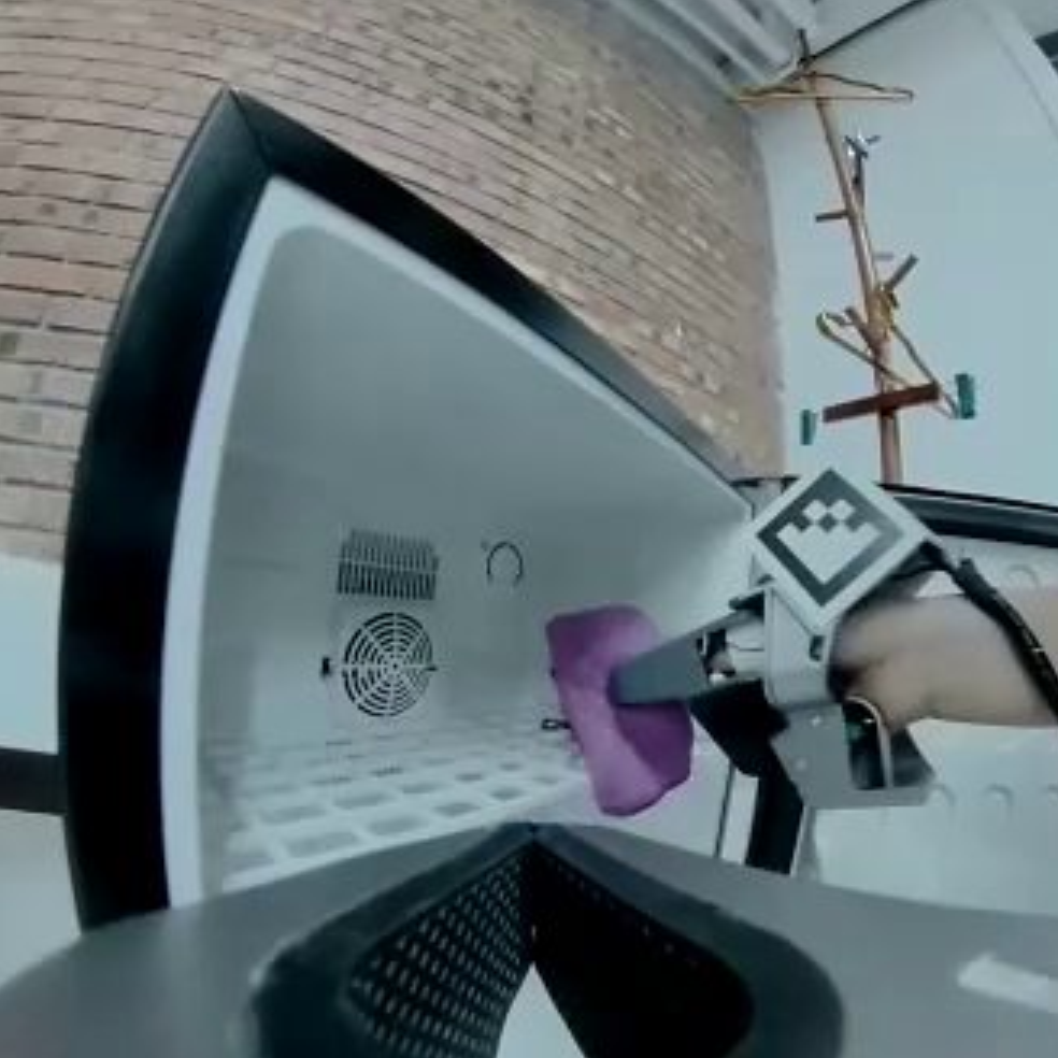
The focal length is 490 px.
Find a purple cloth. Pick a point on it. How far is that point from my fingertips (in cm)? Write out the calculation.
Where the fingertips would meet: pixel (562, 818), depth ≈ 11.0 cm
Purple cloth: pixel (637, 753), depth ≈ 28.9 cm
Forward = object depth - fingertip depth = 28.9 - 11.0 = 17.9 cm
Right of the fingertips ≈ 5.9 cm
Down from the fingertips ≈ 4.5 cm
Total distance = √(forward² + right² + down²) = √(17.9² + 5.9² + 4.5²) = 19.4 cm
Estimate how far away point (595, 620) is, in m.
0.34
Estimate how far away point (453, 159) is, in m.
0.82
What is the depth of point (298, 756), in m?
0.28
